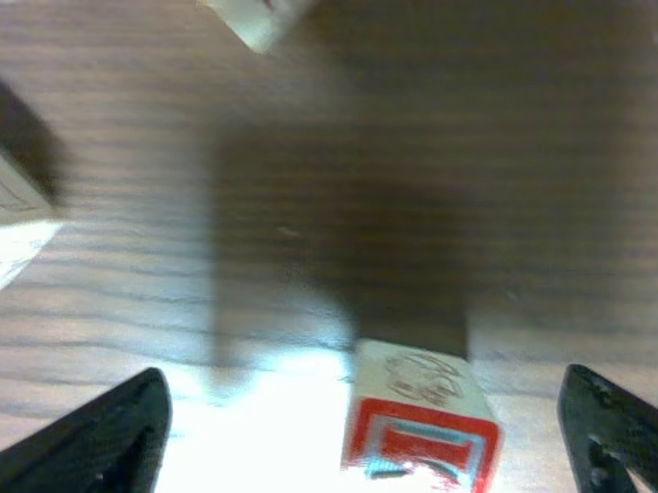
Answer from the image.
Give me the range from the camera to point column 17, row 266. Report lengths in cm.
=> approx. 12.0 cm
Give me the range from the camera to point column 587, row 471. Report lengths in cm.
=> approx. 8.2 cm
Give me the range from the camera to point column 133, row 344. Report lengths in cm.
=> approx. 12.4 cm
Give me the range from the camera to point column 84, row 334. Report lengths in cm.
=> approx. 12.5 cm
